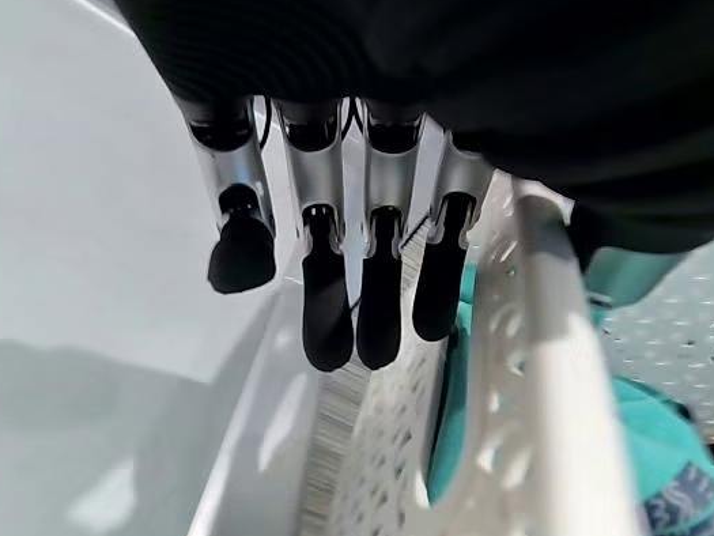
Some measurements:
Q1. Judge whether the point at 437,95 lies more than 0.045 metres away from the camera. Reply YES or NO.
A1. YES.

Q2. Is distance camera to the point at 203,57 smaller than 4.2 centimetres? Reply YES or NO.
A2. NO.

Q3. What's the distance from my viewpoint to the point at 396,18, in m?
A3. 0.055 metres.

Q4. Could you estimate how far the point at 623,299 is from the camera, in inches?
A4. 3.3 inches.

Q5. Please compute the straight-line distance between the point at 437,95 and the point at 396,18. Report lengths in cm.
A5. 1.2 centimetres.

